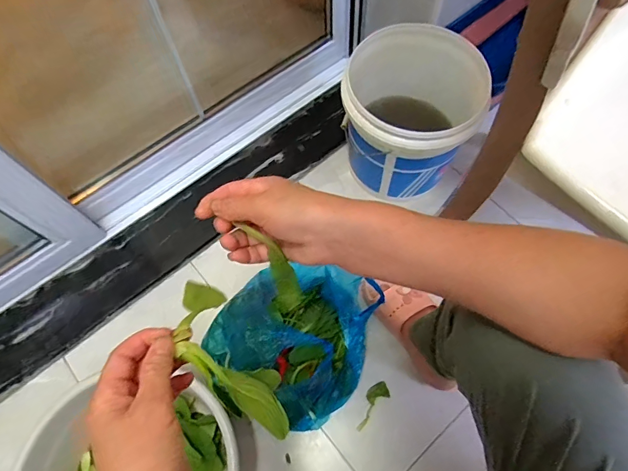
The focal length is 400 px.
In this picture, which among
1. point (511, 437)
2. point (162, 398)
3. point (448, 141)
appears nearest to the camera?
point (162, 398)

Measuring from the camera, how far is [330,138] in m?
0.911

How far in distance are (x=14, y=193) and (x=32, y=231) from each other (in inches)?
4.12

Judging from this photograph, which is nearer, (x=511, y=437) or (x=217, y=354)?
(x=511, y=437)

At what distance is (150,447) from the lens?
9.65 inches

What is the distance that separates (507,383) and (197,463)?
0.517m

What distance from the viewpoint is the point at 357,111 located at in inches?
26.29

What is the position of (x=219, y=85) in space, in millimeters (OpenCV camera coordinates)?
(-228, -365, 974)

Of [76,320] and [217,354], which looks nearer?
[217,354]

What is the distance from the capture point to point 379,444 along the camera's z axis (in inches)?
27.30

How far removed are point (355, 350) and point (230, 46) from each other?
2.562ft

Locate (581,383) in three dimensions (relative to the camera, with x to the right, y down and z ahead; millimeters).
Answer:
(210, 116, 306)

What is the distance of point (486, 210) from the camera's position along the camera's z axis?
0.882 meters

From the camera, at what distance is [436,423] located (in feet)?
2.258

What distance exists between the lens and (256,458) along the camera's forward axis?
0.681 metres

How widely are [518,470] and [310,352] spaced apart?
0.389 metres

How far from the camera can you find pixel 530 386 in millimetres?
314

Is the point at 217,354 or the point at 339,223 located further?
the point at 217,354

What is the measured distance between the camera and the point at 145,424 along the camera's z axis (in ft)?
0.825

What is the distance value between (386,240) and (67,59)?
1.190 metres

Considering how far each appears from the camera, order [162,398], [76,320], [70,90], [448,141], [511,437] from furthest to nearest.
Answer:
[70,90] → [76,320] → [448,141] → [511,437] → [162,398]

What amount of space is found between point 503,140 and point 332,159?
0.467 meters

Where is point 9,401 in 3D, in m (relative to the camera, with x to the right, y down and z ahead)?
(-0.553, 0.303, 0.732)
